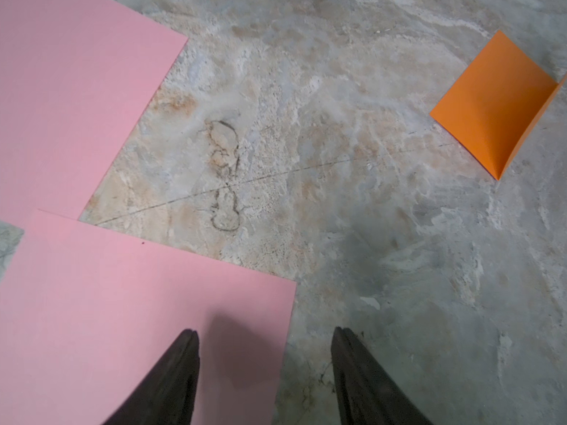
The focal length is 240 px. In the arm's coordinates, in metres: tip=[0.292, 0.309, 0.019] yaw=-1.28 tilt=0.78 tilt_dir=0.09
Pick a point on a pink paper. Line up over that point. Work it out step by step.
Pink paper: pixel (35, 77)
Where the gripper would land: (256, 343)
Gap right in the picture: about -0.116 m
Gap up in the picture: about 0.115 m
Picture right, in the arm's axes = (cos(yaw), sin(yaw)) = (cos(-1.28), sin(-1.28)) = (0.287, -0.958)
Picture up, in the arm's axes = (-sin(yaw), cos(yaw)) = (0.958, 0.287)
Move = gap right * picture right + gap up * picture up = -0.116 * (0.287, -0.958) + 0.115 * (0.958, 0.287) = (0.077, 0.144) m
New position = tip + move = (0.292, 0.309) + (0.077, 0.144) = (0.369, 0.453) m
Distance to move = sqrt(0.077^2 + 0.144^2) = 0.163 m
Already lined up (within 0.02 m)? 0.163 >= 0.02, so no
